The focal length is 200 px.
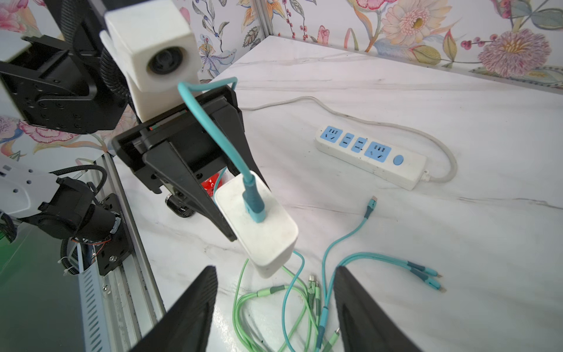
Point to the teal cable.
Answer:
(213,128)

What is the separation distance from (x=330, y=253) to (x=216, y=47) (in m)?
0.745

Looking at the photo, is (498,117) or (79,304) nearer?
(498,117)

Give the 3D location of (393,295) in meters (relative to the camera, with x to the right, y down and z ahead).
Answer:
(0.155, 0.155, 0.258)

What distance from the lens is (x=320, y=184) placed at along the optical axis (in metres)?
0.374

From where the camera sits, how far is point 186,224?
41.0 cm

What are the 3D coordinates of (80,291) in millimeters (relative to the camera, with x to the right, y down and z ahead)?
(-388, 230, 394)

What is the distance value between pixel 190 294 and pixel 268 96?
0.550 meters

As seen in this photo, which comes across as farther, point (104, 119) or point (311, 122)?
point (311, 122)

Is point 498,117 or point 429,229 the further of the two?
point 498,117

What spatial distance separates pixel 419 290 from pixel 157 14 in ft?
1.173

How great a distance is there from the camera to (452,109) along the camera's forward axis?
380mm

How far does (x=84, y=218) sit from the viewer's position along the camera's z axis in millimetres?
382

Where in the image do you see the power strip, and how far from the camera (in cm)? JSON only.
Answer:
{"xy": [370, 156], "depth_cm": 34.4}

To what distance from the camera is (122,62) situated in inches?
3.90

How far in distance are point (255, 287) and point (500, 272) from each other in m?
0.319

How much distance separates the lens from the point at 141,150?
14.5 centimetres

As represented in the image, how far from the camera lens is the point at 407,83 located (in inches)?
17.60

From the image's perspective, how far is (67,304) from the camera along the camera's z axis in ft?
1.270
